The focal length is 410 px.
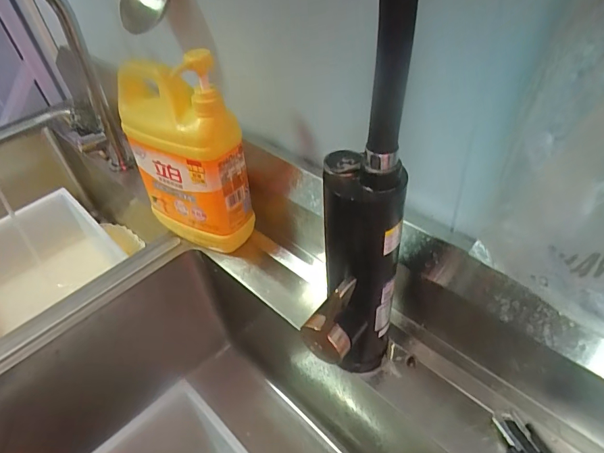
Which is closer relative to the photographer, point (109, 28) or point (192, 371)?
point (109, 28)

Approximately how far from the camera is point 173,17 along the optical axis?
1.736ft

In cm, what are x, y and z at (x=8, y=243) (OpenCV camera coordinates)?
(-51.4, 3.0, 72.5)

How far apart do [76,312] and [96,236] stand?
0.328 meters

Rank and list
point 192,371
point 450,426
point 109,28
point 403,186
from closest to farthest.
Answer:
point 403,186, point 450,426, point 109,28, point 192,371

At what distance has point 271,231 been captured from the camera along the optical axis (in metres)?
0.554

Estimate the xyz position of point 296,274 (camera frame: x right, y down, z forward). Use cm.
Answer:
(-0.7, 6.0, 51.1)

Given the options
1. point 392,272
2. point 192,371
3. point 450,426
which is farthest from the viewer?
point 192,371

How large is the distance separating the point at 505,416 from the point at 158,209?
44.5cm

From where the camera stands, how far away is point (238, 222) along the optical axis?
500mm

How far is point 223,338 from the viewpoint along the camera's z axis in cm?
68.5

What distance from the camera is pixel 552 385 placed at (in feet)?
1.282

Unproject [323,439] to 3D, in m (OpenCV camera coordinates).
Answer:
(0.030, 0.296, 0.574)

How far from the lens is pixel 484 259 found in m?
0.304

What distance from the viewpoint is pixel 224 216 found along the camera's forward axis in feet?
1.592

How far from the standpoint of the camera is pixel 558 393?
1.271ft

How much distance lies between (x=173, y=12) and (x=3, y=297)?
2.081ft

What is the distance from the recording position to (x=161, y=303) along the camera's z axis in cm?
56.2

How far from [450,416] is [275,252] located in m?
0.271

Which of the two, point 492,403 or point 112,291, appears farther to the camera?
point 112,291

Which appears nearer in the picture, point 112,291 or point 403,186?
point 403,186

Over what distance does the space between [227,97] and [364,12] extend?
27.6cm

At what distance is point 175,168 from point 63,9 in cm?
28.3
